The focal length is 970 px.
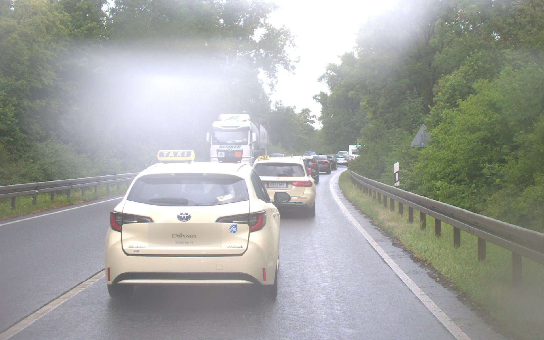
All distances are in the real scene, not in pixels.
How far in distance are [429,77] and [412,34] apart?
10.8 ft

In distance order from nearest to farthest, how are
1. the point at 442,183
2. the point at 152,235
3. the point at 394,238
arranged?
the point at 152,235
the point at 394,238
the point at 442,183

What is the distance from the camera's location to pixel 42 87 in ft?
129

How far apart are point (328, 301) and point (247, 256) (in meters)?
1.65

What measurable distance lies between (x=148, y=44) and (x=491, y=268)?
146 ft

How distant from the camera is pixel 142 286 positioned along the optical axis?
9082mm

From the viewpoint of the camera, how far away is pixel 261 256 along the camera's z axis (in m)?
9.10

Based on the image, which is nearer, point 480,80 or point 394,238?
point 394,238

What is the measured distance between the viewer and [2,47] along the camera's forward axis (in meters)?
35.8

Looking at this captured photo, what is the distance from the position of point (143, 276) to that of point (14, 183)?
815 inches

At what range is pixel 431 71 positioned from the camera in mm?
50294

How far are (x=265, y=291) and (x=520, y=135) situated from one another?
16404 millimetres

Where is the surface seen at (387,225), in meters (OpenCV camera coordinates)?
(2.47, 1.25, 20.49)

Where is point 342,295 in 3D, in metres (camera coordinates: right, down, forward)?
(0.79, 1.40, 10.65)

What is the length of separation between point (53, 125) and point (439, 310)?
3301cm

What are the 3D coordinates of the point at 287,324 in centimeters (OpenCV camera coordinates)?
(16, 146, 902)

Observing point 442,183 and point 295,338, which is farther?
point 442,183

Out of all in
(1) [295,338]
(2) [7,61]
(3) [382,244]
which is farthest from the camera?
(2) [7,61]

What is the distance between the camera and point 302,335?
8277 mm

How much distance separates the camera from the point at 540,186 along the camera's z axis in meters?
21.2

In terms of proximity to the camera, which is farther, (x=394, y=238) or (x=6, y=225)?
(x=6, y=225)

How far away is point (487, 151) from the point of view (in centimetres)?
2500

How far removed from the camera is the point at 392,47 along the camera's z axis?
54498 millimetres
